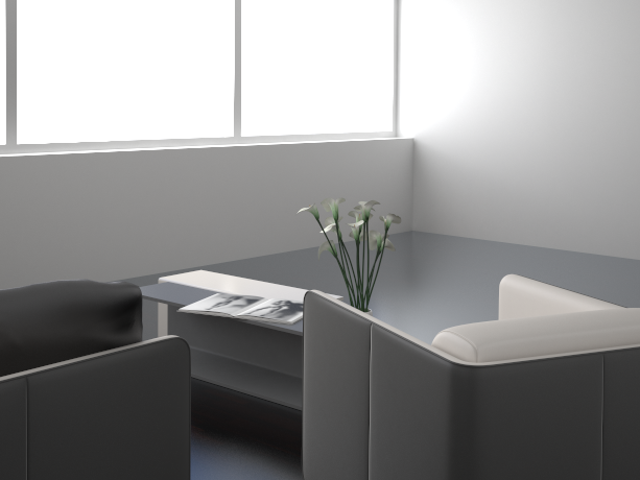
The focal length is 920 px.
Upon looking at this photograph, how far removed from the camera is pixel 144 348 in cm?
220

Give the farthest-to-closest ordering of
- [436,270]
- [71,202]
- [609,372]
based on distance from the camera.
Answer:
[436,270] > [71,202] > [609,372]

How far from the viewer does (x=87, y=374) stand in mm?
2073

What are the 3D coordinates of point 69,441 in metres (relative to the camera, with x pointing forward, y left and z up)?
(2.06, 0.54, -0.43)

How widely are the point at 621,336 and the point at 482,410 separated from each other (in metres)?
0.45

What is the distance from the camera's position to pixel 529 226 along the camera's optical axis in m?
7.88

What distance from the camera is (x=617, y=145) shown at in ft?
23.8

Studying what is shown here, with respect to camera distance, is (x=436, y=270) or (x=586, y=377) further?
(x=436, y=270)

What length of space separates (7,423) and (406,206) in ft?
22.5

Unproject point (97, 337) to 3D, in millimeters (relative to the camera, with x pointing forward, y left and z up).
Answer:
(2144, 511, -221)

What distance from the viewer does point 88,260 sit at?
19.9ft

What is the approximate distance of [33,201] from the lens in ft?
18.7

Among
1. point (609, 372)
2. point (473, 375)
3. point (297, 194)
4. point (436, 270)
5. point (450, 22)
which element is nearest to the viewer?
point (473, 375)

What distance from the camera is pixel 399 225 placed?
8546 millimetres

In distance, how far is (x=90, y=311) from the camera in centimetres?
211

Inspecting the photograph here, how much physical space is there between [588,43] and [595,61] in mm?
158

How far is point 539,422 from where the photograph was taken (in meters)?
2.14

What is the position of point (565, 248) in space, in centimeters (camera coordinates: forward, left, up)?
(769, -202, -6)

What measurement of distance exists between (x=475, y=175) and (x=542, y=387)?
6177mm

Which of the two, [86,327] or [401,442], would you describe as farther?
[401,442]

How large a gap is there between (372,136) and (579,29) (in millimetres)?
2095

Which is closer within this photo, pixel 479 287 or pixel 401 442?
pixel 401 442

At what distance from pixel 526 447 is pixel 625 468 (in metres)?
0.30
